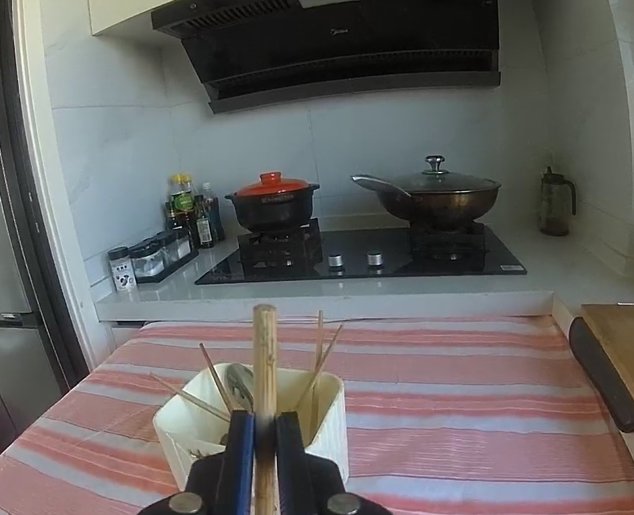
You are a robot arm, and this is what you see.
Tell me how much more distant pixel <352, 209> is than pixel <345, 269>. Give it in centimetres. 39.9
At what distance from the camera does pixel <580, 90> appear (centimetres)? 84.8
Give an estimate of the distance between pixel <158, 346> and pixel <345, 269>. Give it in centimetres. 43.6
